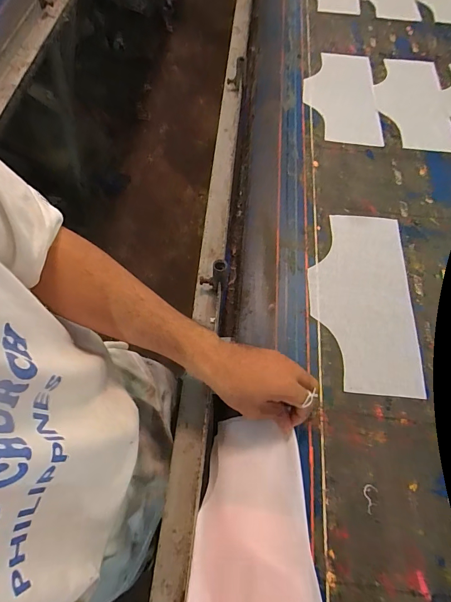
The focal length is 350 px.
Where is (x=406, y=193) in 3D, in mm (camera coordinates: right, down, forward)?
(324, -192, 630)

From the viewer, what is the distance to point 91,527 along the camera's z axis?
337mm

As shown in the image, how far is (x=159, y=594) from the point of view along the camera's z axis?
0.385m

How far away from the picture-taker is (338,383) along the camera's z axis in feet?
1.567

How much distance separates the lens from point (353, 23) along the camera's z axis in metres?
0.880

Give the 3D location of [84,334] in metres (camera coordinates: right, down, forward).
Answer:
(-0.180, 0.042, 0.448)

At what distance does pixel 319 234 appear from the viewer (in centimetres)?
59.1

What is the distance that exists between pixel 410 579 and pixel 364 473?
0.109 m

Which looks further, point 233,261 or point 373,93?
point 373,93

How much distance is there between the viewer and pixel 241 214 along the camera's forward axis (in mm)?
704

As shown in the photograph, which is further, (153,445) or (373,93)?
(373,93)

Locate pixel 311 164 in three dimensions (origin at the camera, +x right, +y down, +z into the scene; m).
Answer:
(0.160, -0.253, 0.655)

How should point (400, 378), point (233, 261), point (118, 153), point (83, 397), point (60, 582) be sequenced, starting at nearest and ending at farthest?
point (60, 582), point (83, 397), point (400, 378), point (233, 261), point (118, 153)

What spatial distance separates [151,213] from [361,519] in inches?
59.03

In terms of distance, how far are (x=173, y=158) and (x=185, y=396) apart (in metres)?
1.804

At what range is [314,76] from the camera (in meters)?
0.783

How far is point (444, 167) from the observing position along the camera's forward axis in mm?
662

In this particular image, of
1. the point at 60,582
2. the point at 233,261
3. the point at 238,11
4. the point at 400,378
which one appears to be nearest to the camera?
the point at 60,582

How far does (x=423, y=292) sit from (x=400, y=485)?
0.920 feet

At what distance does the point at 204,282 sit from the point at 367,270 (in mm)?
258

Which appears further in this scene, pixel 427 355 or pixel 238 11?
pixel 238 11

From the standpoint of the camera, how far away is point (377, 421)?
0.457 meters

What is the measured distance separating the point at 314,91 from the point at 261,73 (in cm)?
16.2
